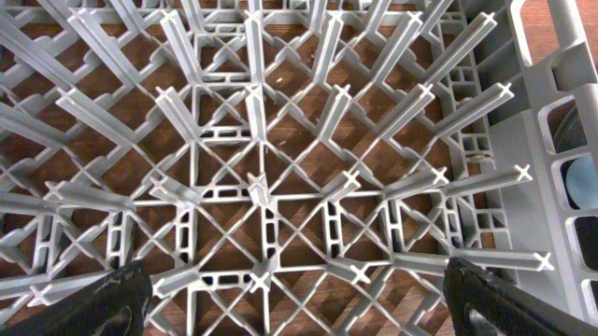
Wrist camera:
How far left or right should I steer the arm to line up with the grey dishwasher rack near (256, 187)? Reply in plain English. The side-to-side move that centers the gripper on the grey dishwasher rack near (256, 187) is 0.9 in to the left.
Along the approach axis only, how far from the fingertips to the grey dishwasher rack near (256, 187)? Reply in plain English. The approach depth from the fingertips to the grey dishwasher rack near (256, 187) is about 3.1 in.
